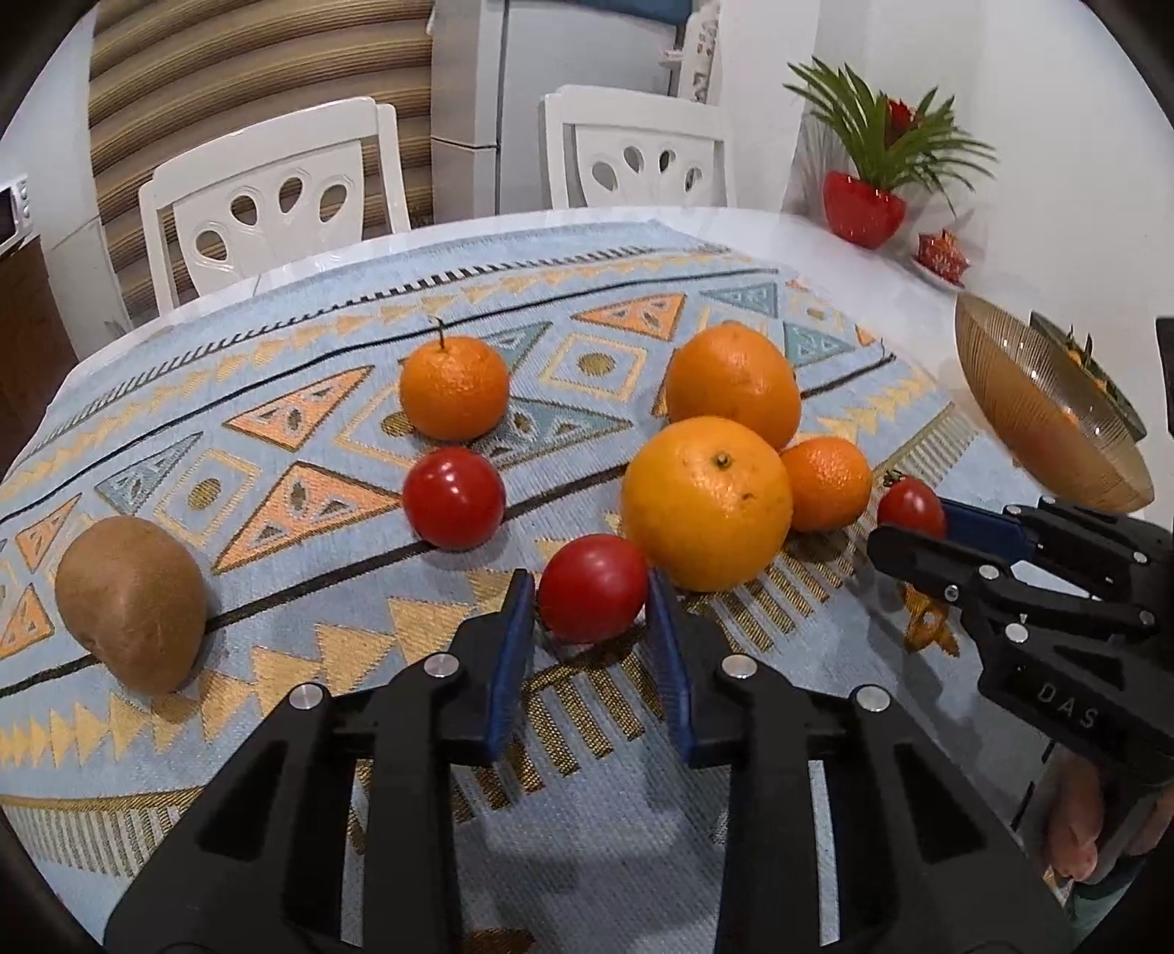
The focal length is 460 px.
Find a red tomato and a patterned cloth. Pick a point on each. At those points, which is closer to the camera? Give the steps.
Red tomato: pixel (454, 494), depth ≈ 13.3 cm
Patterned cloth: pixel (254, 428), depth ≈ 17.4 cm
Comparison: 13.3 < 17.4
Closer to the camera: red tomato
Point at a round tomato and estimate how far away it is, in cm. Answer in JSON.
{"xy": [910, 505], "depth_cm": 12.9}
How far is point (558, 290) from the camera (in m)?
0.27
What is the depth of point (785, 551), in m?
0.16
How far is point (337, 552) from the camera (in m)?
0.14
